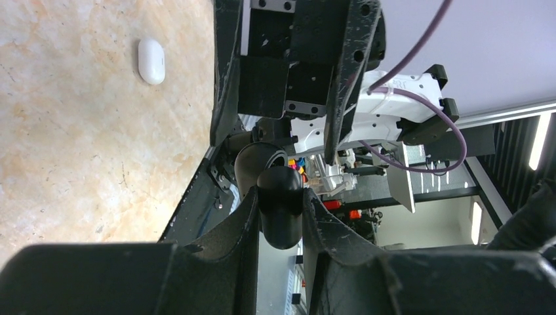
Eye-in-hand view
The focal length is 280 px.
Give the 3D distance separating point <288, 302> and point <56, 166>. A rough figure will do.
Around 67 centimeters.

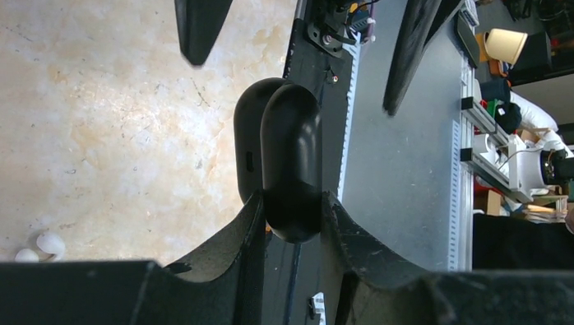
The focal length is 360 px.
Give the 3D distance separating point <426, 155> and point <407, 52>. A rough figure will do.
Around 60 centimeters.

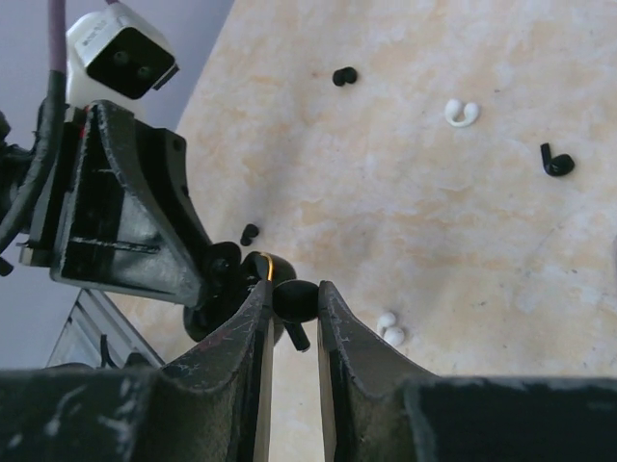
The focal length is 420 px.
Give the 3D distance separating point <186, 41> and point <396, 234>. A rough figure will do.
Around 51 centimeters.

